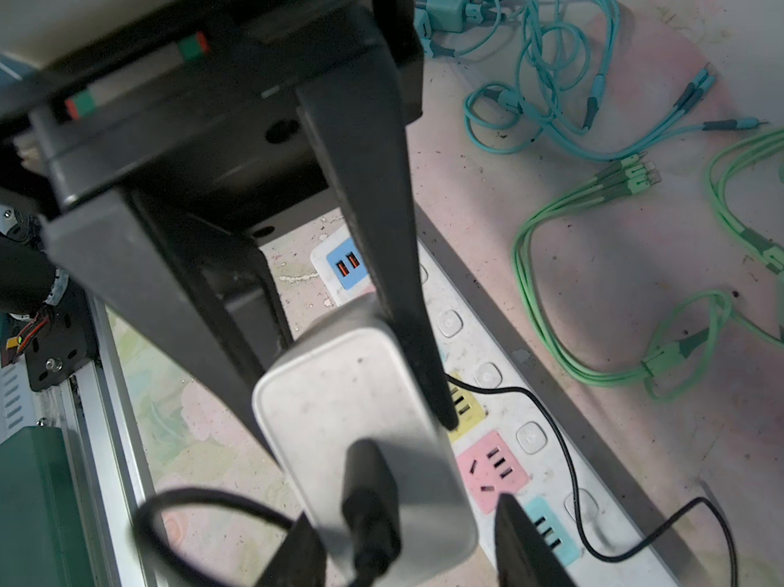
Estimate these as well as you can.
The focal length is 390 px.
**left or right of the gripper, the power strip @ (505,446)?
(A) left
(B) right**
B

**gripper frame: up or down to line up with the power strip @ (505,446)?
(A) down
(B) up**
A

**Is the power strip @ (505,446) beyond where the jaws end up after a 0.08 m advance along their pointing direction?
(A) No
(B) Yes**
B

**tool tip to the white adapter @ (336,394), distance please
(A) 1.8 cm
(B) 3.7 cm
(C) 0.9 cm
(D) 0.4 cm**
B

